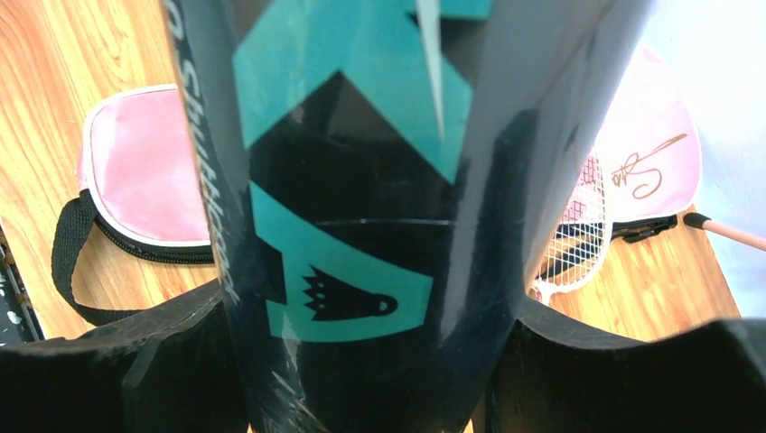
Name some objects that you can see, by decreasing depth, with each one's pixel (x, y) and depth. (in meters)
1. white badminton racket: [578, 247], 0.391 m
2. pink racket bag: [137, 172], 0.219 m

